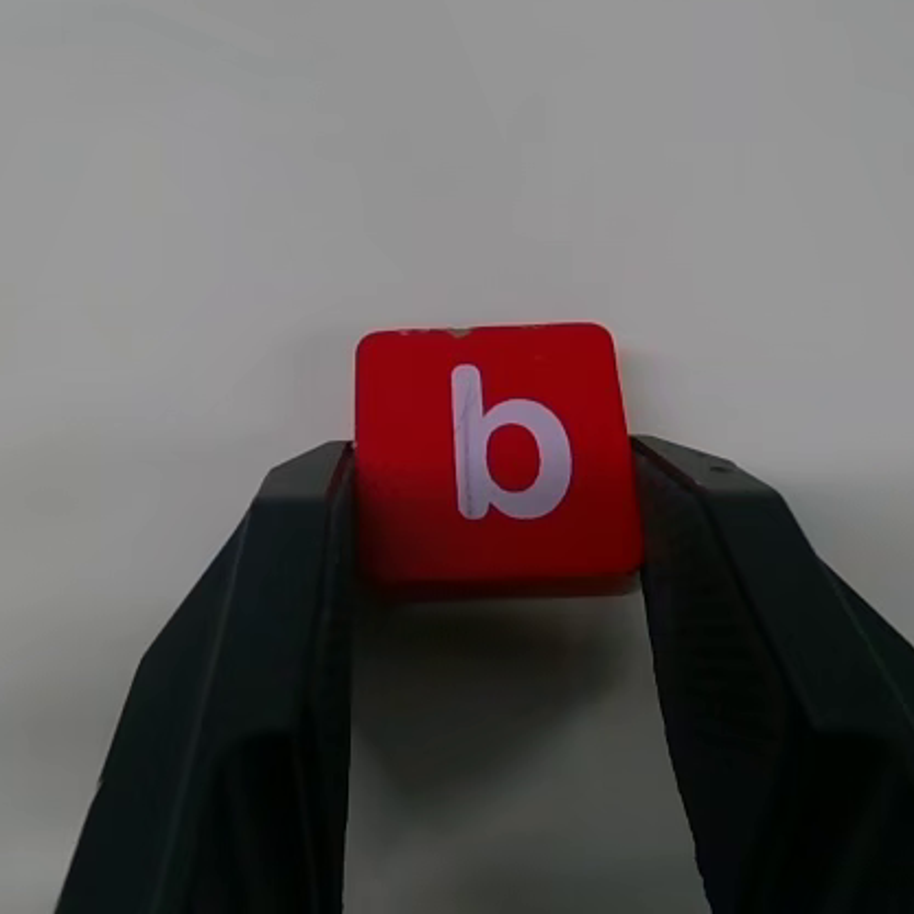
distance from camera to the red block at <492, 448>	9.4 centimetres
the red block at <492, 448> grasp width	3.0 centimetres
